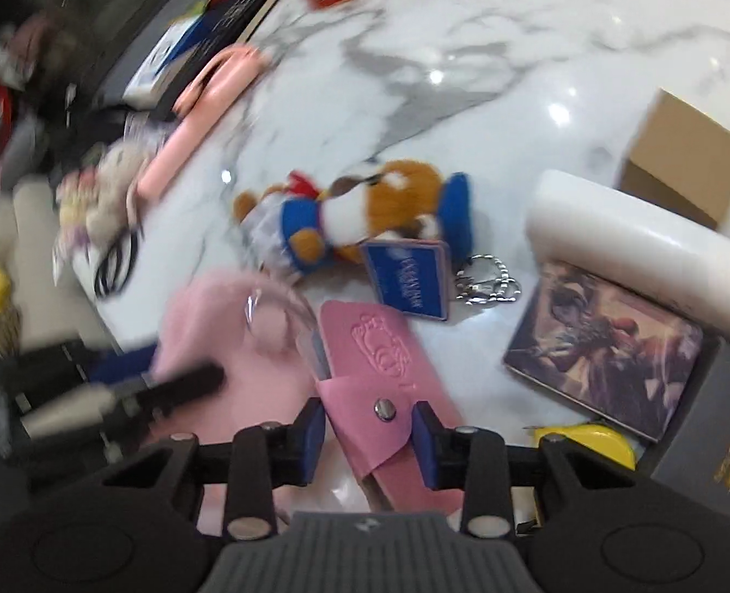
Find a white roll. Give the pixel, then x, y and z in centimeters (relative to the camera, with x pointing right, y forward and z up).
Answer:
(665,256), at (11.9, 13.1, 1.8)

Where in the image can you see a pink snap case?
(377,371)

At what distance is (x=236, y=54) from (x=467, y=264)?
0.965 ft

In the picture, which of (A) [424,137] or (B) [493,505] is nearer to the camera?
(B) [493,505]

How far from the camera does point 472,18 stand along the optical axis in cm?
23.2

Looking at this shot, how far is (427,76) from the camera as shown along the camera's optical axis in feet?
0.765

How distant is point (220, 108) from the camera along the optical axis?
310 millimetres

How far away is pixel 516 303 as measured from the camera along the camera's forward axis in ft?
0.586

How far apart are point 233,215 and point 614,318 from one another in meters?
0.242

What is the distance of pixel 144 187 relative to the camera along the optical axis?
1.020 ft

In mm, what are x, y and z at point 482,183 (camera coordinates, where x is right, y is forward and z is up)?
(60, 201, 59)

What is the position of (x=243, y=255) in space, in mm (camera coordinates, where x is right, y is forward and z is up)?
(-79, 258, 27)

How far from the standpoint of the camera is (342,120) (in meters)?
0.250

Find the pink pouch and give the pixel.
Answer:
(224, 339)

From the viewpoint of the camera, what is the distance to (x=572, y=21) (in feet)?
0.674

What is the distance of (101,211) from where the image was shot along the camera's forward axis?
0.317 meters

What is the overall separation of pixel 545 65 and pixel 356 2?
0.177m

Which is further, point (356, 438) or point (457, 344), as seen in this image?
point (457, 344)

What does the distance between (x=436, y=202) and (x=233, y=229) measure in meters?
0.153

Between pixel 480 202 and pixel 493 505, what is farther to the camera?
pixel 480 202
